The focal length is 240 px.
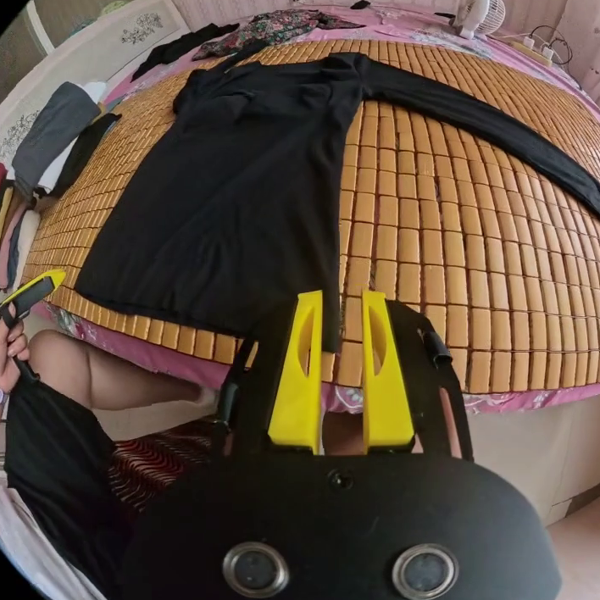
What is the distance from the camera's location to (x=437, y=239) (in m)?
0.197

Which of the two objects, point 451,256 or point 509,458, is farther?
point 509,458

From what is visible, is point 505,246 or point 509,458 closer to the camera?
point 505,246

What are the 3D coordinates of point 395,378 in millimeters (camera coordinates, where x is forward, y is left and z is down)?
(69, -30, 25)

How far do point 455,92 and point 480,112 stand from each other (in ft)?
0.229

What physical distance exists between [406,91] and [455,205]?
254 millimetres

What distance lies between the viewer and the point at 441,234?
0.652 ft

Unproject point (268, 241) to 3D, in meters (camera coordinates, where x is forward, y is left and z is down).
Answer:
(0.230, 0.032, -0.058)

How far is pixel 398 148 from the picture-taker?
23.8 centimetres

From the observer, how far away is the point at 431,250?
196mm

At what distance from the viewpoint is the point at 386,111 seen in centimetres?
26.5

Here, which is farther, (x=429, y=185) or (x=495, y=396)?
(x=429, y=185)

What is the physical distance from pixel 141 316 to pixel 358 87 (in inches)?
18.05

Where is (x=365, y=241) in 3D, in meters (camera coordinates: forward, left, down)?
(0.213, -0.061, -0.056)

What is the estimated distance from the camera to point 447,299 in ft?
0.597

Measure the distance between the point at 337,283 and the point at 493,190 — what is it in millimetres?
221

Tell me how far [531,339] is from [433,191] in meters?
0.186

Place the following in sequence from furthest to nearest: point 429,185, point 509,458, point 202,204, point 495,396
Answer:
point 509,458 > point 202,204 > point 429,185 > point 495,396

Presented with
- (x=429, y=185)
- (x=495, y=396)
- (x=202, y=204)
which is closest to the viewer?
(x=495, y=396)

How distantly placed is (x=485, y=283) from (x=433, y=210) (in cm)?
9.2

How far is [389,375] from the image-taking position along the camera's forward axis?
0.070m

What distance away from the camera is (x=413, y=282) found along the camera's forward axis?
0.632ft

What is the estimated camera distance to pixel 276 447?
5.9 centimetres
